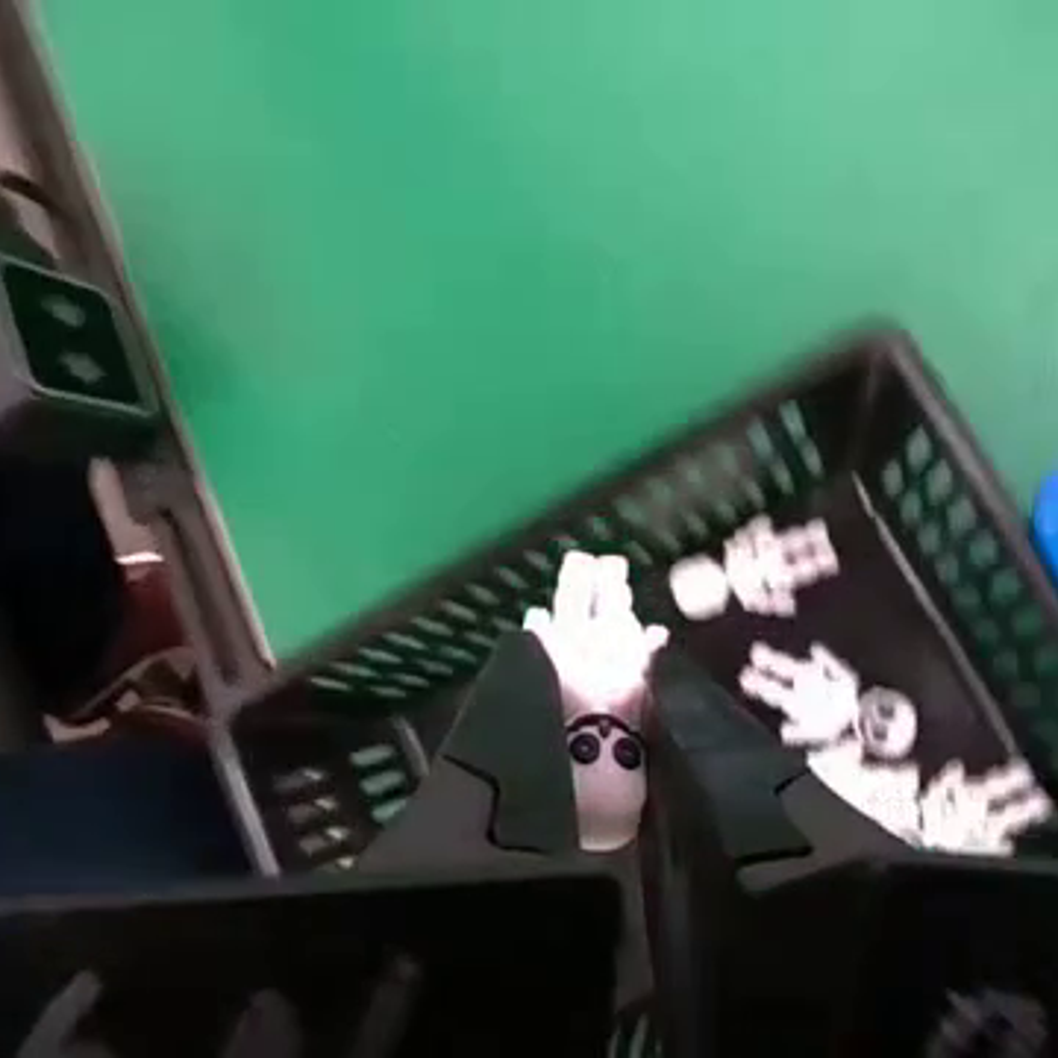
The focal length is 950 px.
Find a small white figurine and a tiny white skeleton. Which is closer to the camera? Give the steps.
Small white figurine: at (601, 645), depth ≈ 10.3 cm
Tiny white skeleton: at (771, 562), depth ≈ 20.3 cm
Compare the depths: 10.3 < 20.3
Closer: small white figurine
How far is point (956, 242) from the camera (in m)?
0.200
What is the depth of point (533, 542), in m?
0.179
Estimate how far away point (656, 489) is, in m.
0.176
